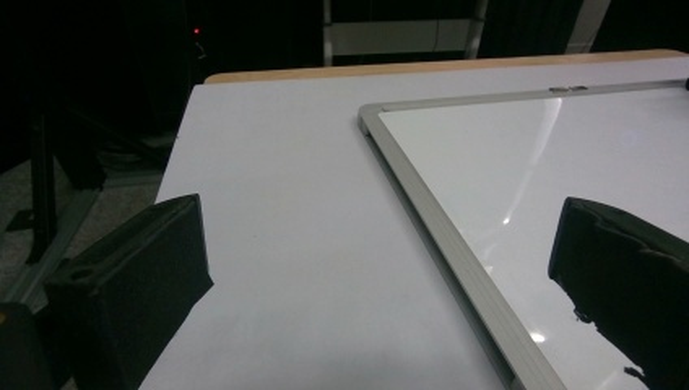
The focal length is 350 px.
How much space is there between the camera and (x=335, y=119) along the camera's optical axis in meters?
0.347

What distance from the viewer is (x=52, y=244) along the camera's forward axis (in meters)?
1.082

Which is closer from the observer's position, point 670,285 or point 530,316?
point 670,285

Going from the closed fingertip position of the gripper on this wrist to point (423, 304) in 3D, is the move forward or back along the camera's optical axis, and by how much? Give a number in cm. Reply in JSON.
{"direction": "forward", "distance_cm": 6.7}

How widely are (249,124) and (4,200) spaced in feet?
4.757

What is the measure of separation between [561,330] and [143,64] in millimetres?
1528

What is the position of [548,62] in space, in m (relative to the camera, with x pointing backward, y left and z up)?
(-0.542, -0.315, 0.206)

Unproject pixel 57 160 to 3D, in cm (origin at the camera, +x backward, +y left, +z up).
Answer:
(-132.7, 108.9, 13.4)

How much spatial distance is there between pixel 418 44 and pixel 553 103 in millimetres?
1680

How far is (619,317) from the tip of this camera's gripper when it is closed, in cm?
6.5

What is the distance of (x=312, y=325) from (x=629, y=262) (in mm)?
136

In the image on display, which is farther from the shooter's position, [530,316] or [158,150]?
[158,150]

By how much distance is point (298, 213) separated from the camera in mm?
238

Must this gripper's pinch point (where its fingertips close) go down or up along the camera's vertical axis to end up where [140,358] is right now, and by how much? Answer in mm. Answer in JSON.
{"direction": "down", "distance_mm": 22}

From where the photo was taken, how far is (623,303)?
0.226 ft

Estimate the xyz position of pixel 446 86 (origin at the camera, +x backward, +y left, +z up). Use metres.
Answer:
(-0.413, -0.119, 0.127)

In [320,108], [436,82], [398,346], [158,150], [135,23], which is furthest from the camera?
[158,150]

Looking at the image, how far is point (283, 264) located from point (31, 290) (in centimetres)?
113.8

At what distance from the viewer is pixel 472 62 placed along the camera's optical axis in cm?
54.0

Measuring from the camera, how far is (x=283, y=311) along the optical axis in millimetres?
179

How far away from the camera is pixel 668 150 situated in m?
0.287

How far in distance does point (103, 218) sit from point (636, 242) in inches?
56.15

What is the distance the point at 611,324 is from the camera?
0.238 ft

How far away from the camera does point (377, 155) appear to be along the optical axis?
0.294m

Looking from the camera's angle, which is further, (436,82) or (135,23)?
(135,23)

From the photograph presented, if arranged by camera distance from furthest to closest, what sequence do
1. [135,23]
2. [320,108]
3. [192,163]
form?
[135,23]
[320,108]
[192,163]

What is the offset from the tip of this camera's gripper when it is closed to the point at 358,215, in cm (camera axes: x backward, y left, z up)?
(-12.2, 0.1, -0.6)
